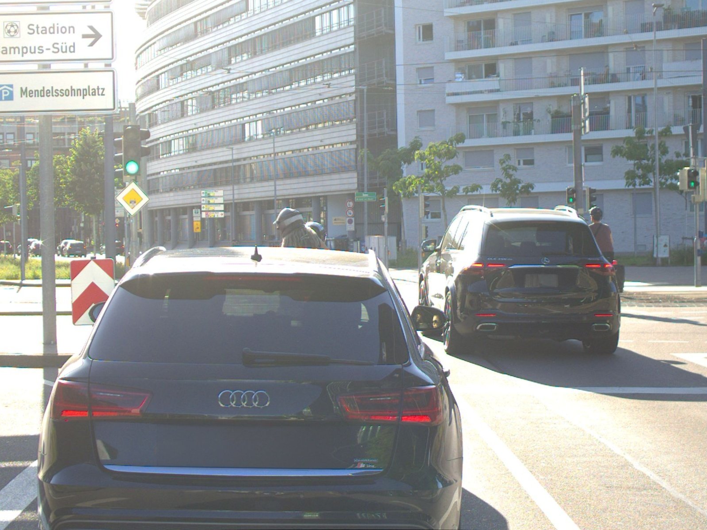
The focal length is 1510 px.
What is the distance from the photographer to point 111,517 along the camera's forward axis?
590cm

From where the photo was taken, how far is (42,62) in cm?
1846

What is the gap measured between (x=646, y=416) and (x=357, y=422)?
709 cm

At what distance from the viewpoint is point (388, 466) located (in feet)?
19.3

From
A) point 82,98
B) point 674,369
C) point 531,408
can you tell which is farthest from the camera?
point 82,98

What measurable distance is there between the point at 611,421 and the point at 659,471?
245cm

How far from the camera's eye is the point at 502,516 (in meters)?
8.30

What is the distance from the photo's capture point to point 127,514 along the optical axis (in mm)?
5861

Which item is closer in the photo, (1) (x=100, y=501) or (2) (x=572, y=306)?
(1) (x=100, y=501)

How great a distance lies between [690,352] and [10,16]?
922cm

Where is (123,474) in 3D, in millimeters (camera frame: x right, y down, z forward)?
(-903, 814, 5925)

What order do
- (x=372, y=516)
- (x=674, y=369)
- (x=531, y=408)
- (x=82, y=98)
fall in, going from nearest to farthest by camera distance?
(x=372, y=516)
(x=531, y=408)
(x=674, y=369)
(x=82, y=98)

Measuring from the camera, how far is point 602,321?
55.4 ft

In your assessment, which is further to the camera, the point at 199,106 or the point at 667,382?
the point at 199,106

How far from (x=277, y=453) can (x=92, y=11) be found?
44.6 ft

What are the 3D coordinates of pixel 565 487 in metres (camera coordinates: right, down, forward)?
(1.29, 1.35, 9.23)

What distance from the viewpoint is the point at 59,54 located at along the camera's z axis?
1847cm

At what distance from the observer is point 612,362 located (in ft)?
56.8

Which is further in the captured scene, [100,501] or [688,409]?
[688,409]

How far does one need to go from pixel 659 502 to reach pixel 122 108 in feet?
36.9

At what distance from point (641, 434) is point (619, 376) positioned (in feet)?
14.5

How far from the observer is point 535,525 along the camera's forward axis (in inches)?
315

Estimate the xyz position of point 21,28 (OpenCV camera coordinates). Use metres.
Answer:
(-4.06, -2.87, 18.46)
